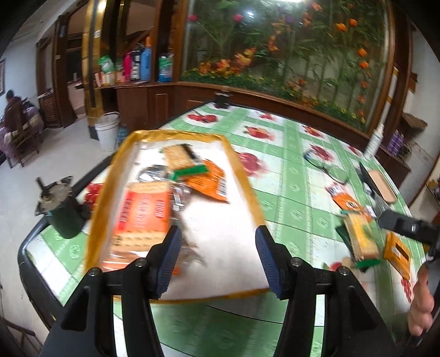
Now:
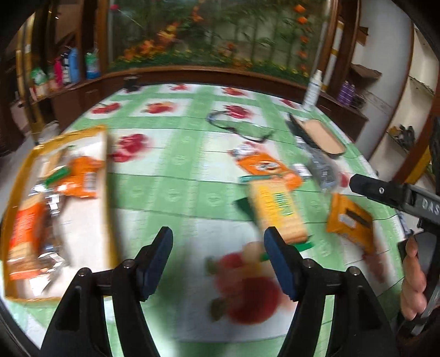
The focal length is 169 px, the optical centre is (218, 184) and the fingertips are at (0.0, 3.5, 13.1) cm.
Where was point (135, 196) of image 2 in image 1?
[265, 209]
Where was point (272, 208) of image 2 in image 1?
[362, 234]
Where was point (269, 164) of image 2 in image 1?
[352, 203]
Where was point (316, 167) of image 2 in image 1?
[380, 210]
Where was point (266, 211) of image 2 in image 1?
[359, 235]
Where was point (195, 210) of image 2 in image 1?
[313, 229]
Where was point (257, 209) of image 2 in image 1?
[352, 234]
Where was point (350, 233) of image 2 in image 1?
[397, 261]
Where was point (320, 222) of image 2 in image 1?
[380, 251]
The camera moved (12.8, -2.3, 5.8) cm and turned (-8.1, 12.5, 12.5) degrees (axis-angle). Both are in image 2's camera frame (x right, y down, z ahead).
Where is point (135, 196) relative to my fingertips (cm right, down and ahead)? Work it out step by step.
Same point in image 1: (265, 209)
Lens distortion: too large to triangulate
Depth ≈ 20.0 cm
Right of the camera ≈ -10.8 cm
Down from the camera ≈ 1.5 cm
Offset = (right, down, depth) - fingertips = (-10.8, 1.5, 20.0) - (0.0, 3.5, 13.1) = (-10.8, -2.0, 6.9) cm
Is that point where the fingertips would close? no
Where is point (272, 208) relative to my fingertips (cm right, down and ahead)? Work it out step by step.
Same point in image 1: (362, 234)
Lens distortion: too large to triangulate
Depth ≈ 17.7 cm
Right of the camera ≈ 5.9 cm
Down from the camera ≈ 2.5 cm
Offset = (right, down, depth) - fingertips = (5.9, 2.5, 17.7) - (0.0, 3.5, 13.1) = (5.9, -1.0, 4.6) cm
Is that point where the fingertips would close? no
